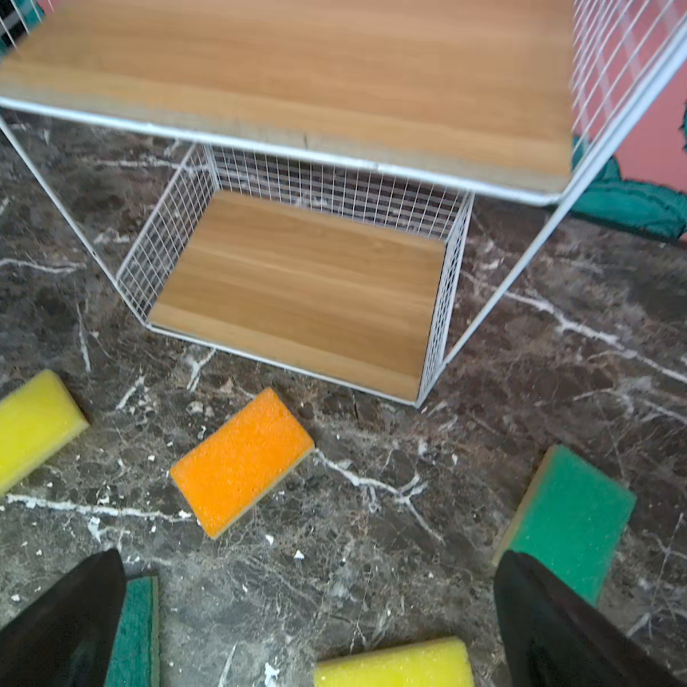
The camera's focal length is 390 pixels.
1. After the orange sponge at (x=244, y=459) and the green sponge at (x=572, y=516) trade places, the green sponge at (x=572, y=516) ends up on which side of where it started in the image, right or left?
Left.
2. If you read the photo like a line of Hebrew text, does the green sponge at (x=572, y=516) come after or before the middle?
Before.
3. If a robot that mixes up left and right were told to grab the one on the left in this view, which of the yellow sponge at (x=34, y=421) or the orange sponge at (x=244, y=459) would it grab?
The orange sponge.
4. If someone wants to set a spoon beside the yellow sponge at (x=34, y=421) on the side opposite the gripper, which side, left or right, in the camera's view should they use?
Left.
